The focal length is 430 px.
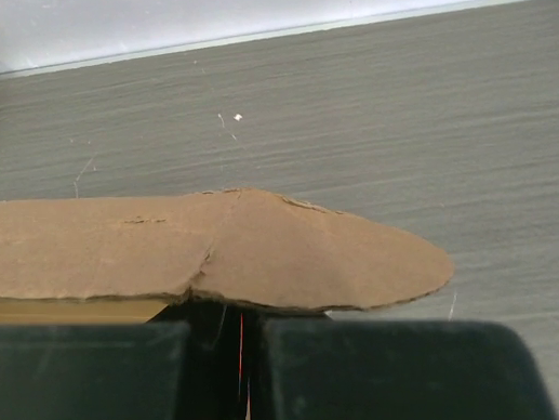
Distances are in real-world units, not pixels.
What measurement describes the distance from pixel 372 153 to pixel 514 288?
0.16 meters

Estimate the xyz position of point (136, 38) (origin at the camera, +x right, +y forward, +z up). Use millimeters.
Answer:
(-167, 479, 201)

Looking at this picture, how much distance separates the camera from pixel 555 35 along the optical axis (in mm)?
440

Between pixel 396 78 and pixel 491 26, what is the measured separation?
0.401ft

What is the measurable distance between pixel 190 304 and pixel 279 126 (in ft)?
1.13

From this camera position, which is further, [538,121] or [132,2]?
[132,2]

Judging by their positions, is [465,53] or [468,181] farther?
[465,53]

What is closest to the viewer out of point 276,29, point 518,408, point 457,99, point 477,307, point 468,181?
point 518,408

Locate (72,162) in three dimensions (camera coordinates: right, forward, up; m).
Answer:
(-0.211, 0.416, 0.048)

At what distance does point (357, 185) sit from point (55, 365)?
36.3cm

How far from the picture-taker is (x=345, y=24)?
46.9 cm

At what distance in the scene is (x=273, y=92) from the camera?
1.427 ft

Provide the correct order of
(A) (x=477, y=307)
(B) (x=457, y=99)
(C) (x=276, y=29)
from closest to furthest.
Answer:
(A) (x=477, y=307)
(B) (x=457, y=99)
(C) (x=276, y=29)

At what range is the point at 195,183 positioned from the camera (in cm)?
39.5

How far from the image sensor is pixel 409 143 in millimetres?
397

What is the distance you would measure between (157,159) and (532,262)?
1.101 ft

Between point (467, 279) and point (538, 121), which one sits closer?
point (467, 279)

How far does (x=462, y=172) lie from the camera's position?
1.248 ft

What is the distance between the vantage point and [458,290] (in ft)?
1.11

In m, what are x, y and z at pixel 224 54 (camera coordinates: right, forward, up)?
(-0.061, 0.463, 0.173)

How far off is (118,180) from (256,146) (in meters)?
0.14

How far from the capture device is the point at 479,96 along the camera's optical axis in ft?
1.36

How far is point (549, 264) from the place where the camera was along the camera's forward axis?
34.1cm
